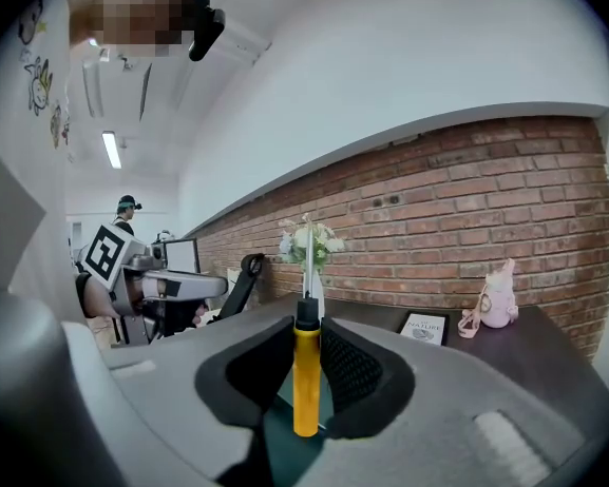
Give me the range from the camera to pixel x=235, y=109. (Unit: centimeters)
around 115.5 centimetres
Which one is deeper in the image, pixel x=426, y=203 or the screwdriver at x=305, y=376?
pixel x=426, y=203
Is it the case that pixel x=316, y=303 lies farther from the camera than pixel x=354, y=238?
no
